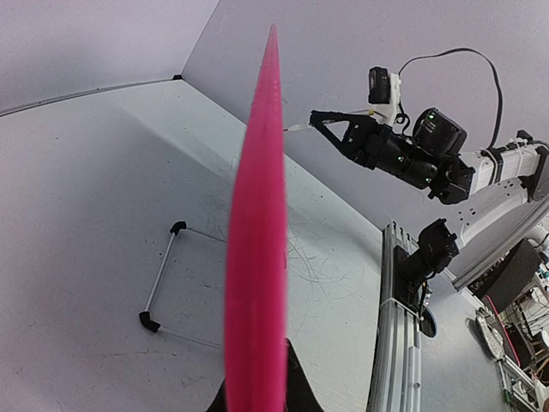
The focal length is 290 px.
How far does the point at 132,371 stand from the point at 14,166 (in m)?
0.306

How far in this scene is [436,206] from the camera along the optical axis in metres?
0.700

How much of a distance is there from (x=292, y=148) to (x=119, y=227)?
52.6 centimetres

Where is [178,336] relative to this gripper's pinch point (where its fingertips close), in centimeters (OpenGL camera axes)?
(-9.5, -9.3, -18.8)

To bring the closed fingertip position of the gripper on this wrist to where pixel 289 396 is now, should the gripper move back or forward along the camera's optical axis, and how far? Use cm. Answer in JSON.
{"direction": "back", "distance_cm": 3.3}

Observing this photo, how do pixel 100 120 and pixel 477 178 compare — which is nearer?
pixel 477 178

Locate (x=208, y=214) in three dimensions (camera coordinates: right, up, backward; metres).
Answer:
(-0.091, -0.020, -0.444)

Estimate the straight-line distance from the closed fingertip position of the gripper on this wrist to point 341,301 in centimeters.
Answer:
40.3

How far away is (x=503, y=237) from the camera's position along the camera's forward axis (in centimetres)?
66.5

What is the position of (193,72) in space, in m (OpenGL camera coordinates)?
(-0.217, 0.377, -0.786)

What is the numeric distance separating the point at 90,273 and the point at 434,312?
0.700 m

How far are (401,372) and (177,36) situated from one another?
88.1 cm

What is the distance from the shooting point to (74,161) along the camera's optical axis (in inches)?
14.27

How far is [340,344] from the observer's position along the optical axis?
1.272 feet

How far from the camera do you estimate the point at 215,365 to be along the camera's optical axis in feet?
0.912

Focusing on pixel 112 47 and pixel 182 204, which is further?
pixel 112 47

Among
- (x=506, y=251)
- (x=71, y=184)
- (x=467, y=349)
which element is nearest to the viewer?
(x=71, y=184)

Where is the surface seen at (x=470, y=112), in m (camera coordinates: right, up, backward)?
(0.499, 0.216, -0.576)

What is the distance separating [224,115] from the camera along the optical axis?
2.416 feet

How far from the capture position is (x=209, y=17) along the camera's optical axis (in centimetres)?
70.1

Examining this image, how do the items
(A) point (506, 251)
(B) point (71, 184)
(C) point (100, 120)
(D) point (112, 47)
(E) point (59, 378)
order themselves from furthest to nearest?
(A) point (506, 251), (D) point (112, 47), (C) point (100, 120), (B) point (71, 184), (E) point (59, 378)

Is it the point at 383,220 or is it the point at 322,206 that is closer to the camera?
the point at 322,206

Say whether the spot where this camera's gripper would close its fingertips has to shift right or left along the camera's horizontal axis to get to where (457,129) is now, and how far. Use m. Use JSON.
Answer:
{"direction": "right", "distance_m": 0.273}

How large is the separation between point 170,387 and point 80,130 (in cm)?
41.1

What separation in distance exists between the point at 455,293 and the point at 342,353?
591 millimetres

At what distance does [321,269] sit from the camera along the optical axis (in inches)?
19.25

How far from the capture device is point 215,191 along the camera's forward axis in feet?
1.618
